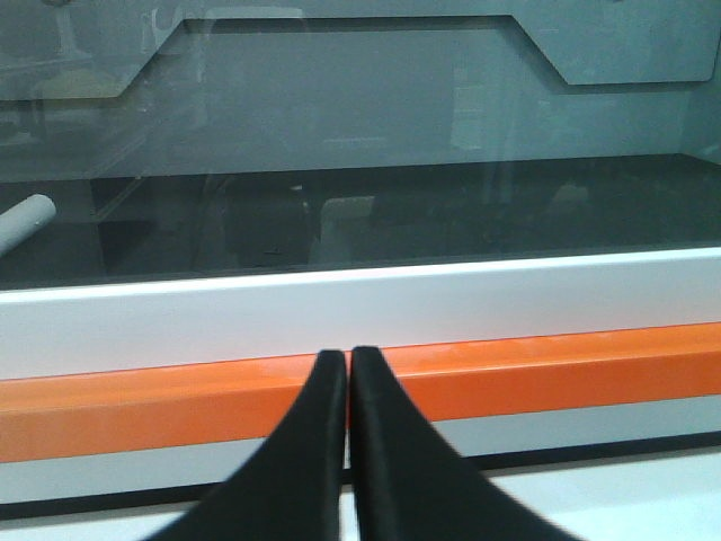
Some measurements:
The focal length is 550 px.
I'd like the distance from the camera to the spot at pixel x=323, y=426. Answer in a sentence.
The z-distance from the camera to the spot at pixel x=323, y=426 is 8.4 centimetres.
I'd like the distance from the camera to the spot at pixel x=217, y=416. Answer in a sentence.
The z-distance from the camera to the spot at pixel x=217, y=416 is 22.0 centimetres.
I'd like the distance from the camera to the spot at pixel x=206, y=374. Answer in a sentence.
The z-distance from the camera to the spot at pixel x=206, y=374 is 22.9 centimetres.
